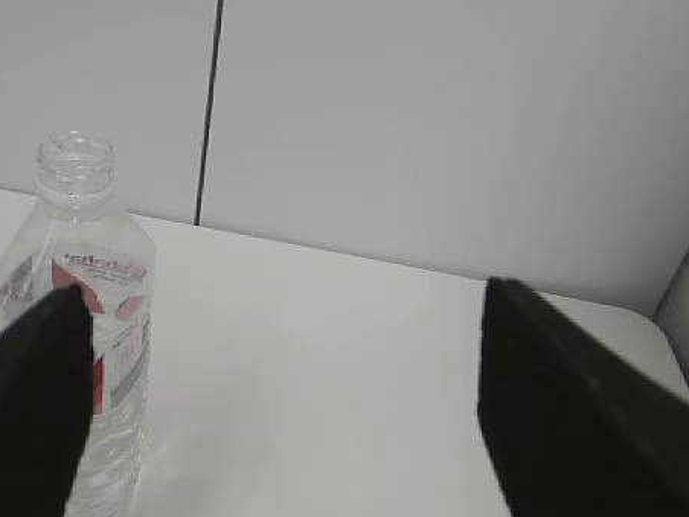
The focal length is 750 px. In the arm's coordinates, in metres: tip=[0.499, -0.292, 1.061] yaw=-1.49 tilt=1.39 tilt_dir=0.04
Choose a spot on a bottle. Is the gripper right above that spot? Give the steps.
Bottle: at (110, 298)
Where the gripper would land: below the image
Error right in the image ~ -0.036 m
Error up in the image ~ 0.141 m
Image right, in the arm's axes = (cos(yaw), sin(yaw)) = (cos(-1.49), sin(-1.49)) = (0.081, -0.997)
Image up, in the arm's axes = (-sin(yaw), cos(yaw)) = (0.997, 0.081)
Move = error right * image right + error up * image up = -0.036 * (0.081, -0.997) + 0.141 * (0.997, 0.081) = (0.138, 0.047) m
New position = tip + move = (0.499, -0.292) + (0.138, 0.047) = (0.637, -0.245) m
Length of the move = sqrt(0.138**2 + 0.047**2) = 0.146 m
Lined up (within 0.02 m)? 0.146 >= 0.02, so no
